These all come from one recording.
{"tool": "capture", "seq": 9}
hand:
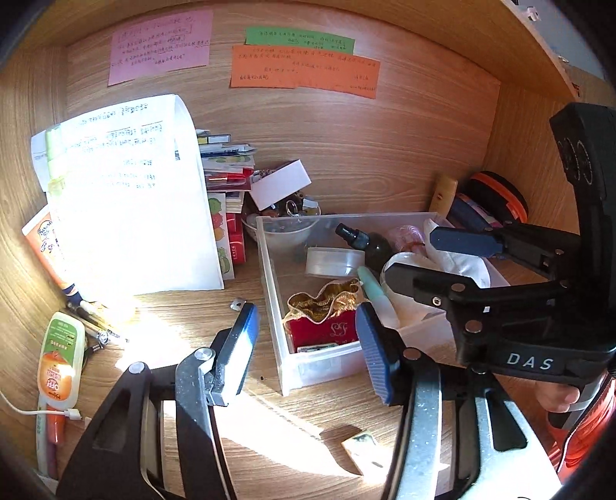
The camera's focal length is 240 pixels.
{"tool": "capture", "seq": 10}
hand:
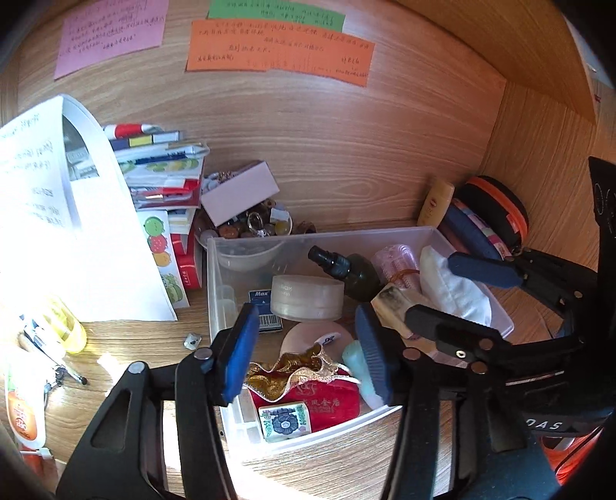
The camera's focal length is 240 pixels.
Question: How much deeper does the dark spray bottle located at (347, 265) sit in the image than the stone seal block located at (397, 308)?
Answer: About 0.059 metres.

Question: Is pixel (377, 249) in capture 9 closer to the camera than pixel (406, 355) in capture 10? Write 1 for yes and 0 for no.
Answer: 0

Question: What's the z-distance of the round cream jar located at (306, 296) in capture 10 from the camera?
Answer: About 0.186 metres.

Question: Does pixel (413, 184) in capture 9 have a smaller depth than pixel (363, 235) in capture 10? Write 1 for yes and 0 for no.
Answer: 0

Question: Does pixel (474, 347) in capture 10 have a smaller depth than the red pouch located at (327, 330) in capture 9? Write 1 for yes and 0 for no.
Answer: 1

